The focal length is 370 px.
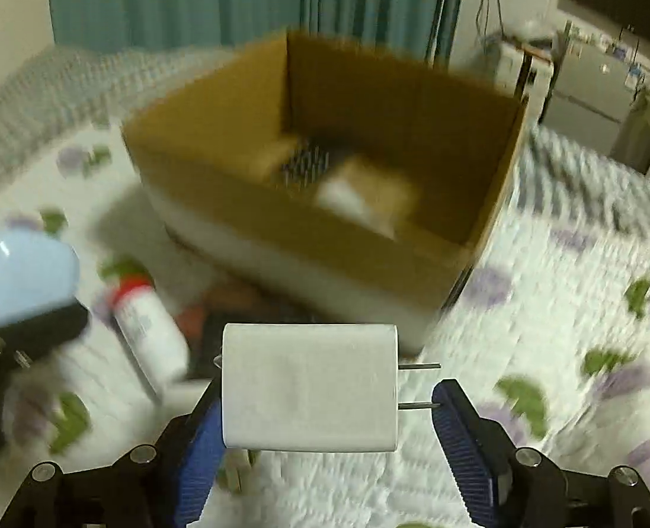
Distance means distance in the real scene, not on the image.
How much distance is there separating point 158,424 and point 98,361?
0.214ft

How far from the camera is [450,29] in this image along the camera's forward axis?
5.442ft

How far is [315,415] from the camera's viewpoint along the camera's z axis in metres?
0.084

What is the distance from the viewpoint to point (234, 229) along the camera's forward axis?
19.8cm

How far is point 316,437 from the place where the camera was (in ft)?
0.274

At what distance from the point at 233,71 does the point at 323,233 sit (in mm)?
183

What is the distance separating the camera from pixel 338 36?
1.946 meters

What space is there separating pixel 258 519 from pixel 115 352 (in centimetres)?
14.6

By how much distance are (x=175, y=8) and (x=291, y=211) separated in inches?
56.45

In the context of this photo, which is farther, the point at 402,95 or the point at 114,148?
the point at 114,148

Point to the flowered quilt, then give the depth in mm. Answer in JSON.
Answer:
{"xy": [574, 423], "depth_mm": 182}

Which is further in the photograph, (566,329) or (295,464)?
(566,329)

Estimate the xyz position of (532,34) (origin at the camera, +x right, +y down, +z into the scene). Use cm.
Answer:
(92.0, -105.9, 121.6)

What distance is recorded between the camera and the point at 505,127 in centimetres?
24.9

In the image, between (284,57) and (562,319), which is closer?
(562,319)

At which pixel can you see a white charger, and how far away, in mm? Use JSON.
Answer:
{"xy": [310, 387], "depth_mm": 86}

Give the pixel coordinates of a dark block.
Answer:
(213,358)

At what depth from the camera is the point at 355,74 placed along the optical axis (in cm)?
28.7

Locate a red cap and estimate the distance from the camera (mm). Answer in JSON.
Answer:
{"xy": [131, 287], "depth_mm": 221}

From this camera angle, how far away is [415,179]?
1.043 ft

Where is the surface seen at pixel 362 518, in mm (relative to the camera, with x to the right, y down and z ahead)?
(19, 135, 159)
